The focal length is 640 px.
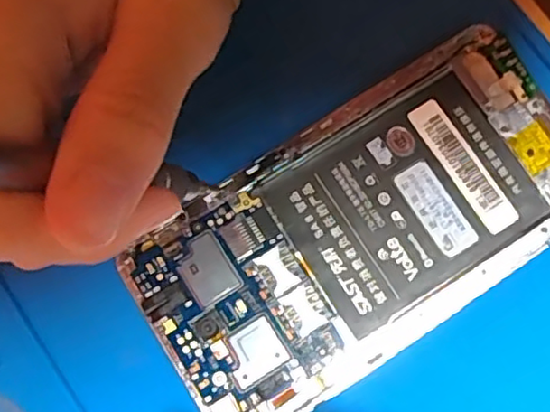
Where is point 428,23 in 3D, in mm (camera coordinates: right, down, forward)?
(52, -62, 215)

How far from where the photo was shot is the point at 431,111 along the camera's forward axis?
0.203 meters

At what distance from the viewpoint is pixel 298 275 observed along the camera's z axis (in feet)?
0.620

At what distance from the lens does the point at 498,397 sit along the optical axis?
0.194 meters

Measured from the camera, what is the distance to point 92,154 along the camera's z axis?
4.40 inches

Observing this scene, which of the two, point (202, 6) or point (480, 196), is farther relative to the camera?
point (480, 196)

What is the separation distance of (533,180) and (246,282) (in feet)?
0.311

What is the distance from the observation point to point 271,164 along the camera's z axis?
0.652 ft

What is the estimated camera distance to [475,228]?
19.6cm

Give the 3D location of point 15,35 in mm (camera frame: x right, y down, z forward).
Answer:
(-46, -30, 111)

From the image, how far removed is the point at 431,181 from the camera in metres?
0.199

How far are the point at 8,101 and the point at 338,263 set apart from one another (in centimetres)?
11.2

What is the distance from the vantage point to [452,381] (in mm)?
195

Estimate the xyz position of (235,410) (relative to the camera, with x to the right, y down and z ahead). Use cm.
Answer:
(-1.1, 5.8, 18.2)

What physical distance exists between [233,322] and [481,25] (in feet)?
0.406

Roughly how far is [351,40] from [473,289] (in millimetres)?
91

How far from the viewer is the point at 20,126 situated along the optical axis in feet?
0.366

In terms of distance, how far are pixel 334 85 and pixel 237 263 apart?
6.8 centimetres

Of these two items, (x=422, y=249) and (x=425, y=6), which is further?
(x=425, y=6)

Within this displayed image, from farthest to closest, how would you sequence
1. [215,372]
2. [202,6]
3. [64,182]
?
1. [215,372]
2. [202,6]
3. [64,182]

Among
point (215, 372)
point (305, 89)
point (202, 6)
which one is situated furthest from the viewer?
point (305, 89)

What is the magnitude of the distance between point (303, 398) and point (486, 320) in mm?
61
